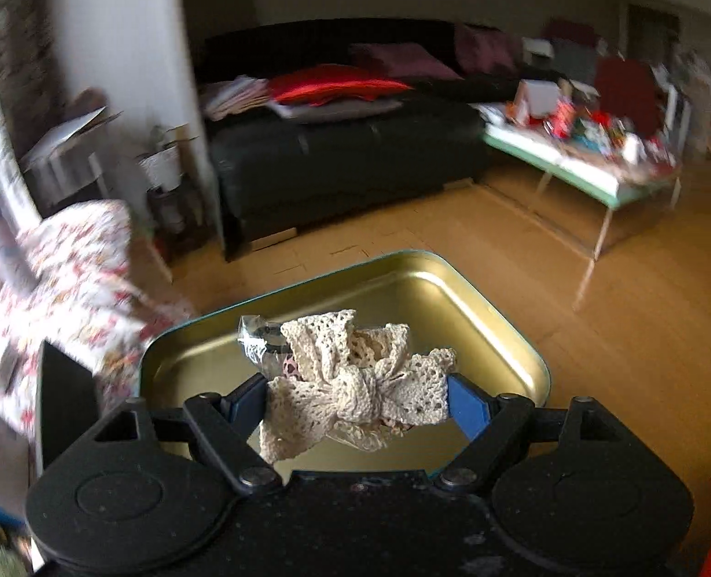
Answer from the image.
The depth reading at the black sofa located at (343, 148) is 946 mm.
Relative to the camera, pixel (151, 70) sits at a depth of 812 mm.
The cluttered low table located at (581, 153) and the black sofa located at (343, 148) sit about 738 mm from each other.
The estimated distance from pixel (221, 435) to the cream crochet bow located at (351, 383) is 56 mm.
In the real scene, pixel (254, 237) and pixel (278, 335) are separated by 955 mm, point to point.
